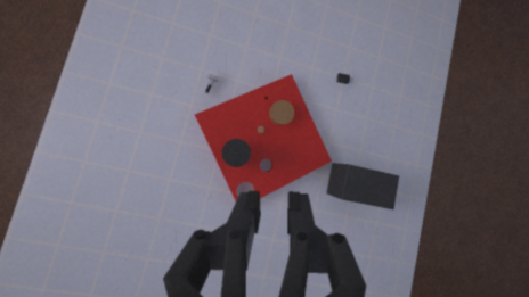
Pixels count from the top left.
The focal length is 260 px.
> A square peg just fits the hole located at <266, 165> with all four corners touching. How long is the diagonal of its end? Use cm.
1.9
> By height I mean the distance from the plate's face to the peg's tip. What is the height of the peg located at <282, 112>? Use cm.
1.3
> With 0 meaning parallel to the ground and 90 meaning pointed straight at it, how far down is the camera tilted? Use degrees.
82
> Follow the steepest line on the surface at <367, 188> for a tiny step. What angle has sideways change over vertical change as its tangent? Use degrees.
90
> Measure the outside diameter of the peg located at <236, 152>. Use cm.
3.4
